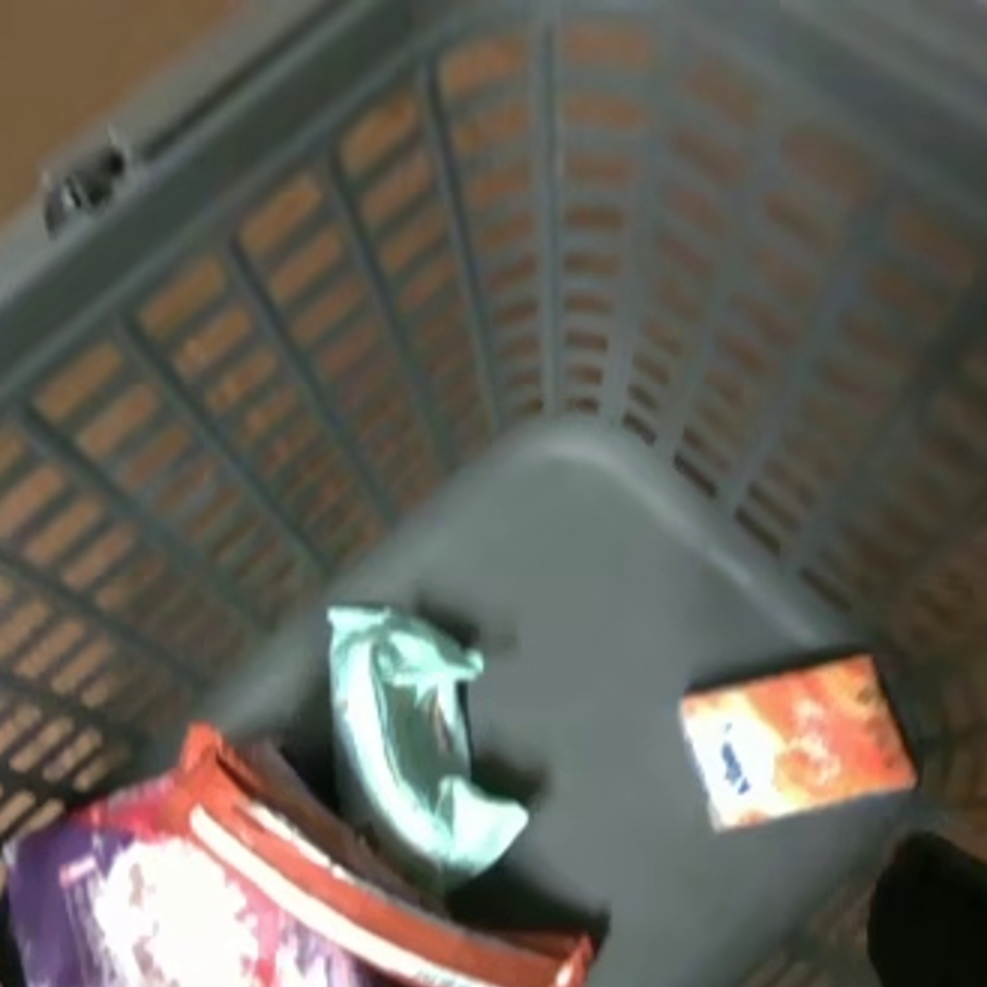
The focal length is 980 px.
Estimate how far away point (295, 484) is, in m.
0.364
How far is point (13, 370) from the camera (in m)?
0.241
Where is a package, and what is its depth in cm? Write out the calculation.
Location: (793, 733)
Opposite edges: (698, 765), (893, 719)
Size in pixels = sqrt((893 - 698)**2 + (765 - 719)**2) = 200 px
Real size ~ 7.6 cm
Depth = focal length * real size / size in pixels = 980 * 7.6 / 200 = 37.2 cm
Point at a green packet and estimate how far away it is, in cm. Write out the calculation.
Location: (445, 826)
Opposite edges: (376, 610), (457, 884)
Size in pixels = sqrt((457 - 376)**2 + (884 - 610)**2) = 286 px
Real size ~ 11.8 cm
Depth = focal length * real size / size in pixels = 980 * 11.8 / 286 = 40.4 cm
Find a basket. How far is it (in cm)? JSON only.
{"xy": [706, 340], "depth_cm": 33.8}
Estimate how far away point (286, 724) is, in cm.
43.5
